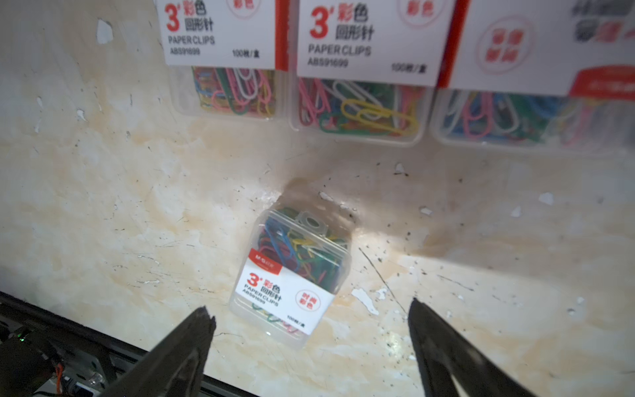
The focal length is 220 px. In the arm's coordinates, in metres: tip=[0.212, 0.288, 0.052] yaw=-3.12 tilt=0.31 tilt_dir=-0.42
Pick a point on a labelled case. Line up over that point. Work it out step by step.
Labelled case: at (477, 119)
Spot straight below the gripper: (321, 287)
Error right in the image ≈ 0.052 m
Error up in the image ≈ 0.076 m
Image right, in the arm's axes = (cos(yaw), sin(yaw)) = (cos(-3.12), sin(-3.12)) = (-1.000, -0.022)
Image up, in the arm's axes = (-sin(yaw), cos(yaw)) = (0.022, -1.000)
Move = error right * image right + error up * image up = 0.052 * (-1.000, -0.022) + 0.076 * (0.022, -1.000) = (-0.050, -0.077) m
Target = tip + move = (0.212, 0.288) + (-0.050, -0.077) = (0.162, 0.211) m
Distance to move = sqrt((-0.050)^2 + (-0.077)^2) = 0.092 m
Lined up to begin with (within 0.02 m)? 0.092 >= 0.02, so no
